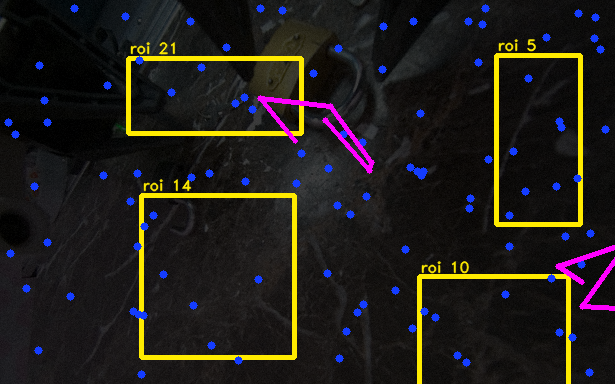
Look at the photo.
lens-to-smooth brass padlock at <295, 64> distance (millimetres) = 114
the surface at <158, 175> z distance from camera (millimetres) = 172
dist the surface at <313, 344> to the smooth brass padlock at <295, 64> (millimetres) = 129
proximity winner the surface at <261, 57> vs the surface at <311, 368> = surface at <311, 368>
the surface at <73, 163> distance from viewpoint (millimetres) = 320
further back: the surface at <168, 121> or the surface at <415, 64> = surface at <168, 121>
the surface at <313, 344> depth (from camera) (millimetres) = 97
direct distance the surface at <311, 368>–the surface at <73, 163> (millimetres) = 438
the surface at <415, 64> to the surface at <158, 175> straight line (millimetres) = 192
